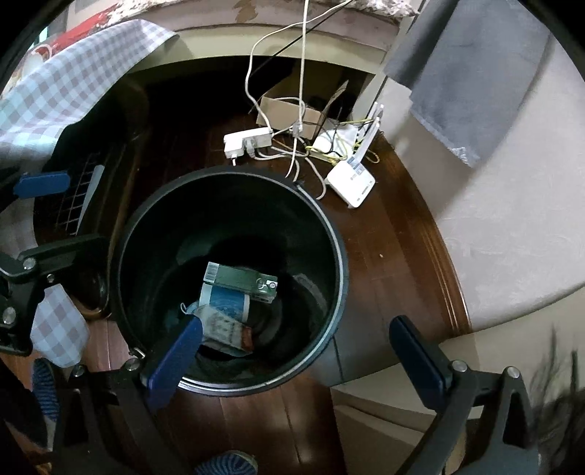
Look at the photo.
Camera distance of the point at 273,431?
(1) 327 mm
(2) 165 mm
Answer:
(1) 327 mm
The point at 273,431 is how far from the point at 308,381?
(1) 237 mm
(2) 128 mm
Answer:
(2) 128 mm
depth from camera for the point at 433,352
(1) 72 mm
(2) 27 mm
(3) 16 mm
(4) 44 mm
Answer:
(1) 72 mm
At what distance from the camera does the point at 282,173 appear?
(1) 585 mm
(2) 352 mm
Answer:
(1) 585 mm
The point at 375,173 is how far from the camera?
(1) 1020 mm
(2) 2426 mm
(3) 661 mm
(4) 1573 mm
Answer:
(3) 661 mm
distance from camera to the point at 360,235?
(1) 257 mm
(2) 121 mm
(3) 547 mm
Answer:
(3) 547 mm
